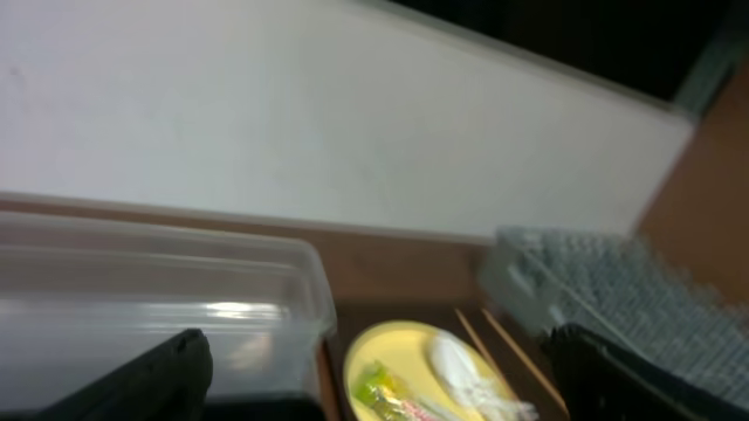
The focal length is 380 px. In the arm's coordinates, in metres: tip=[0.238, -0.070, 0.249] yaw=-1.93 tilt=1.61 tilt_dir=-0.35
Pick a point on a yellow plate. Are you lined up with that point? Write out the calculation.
Yellow plate: at (393, 344)
Spot straight below the gripper: below the picture
Error right in the picture ~ 0.099 m
Error up in the picture ~ 0.276 m
Picture right, in the arm's axes = (cos(yaw), sin(yaw)) = (cos(-1.93), sin(-1.93)) = (-0.352, -0.936)
Picture up, in the arm's axes = (-sin(yaw), cos(yaw)) = (0.936, -0.352)
Move = error right * picture right + error up * picture up = 0.099 * (-0.352, -0.936) + 0.276 * (0.936, -0.352) = (0.223, -0.190) m
New position = tip + move = (0.238, -0.070) + (0.223, -0.190) = (0.461, -0.260) m
Length of the move = sqrt(0.223**2 + (-0.190)**2) = 0.293 m
Lined up (within 0.02 m)? 0.293 >= 0.02, so no
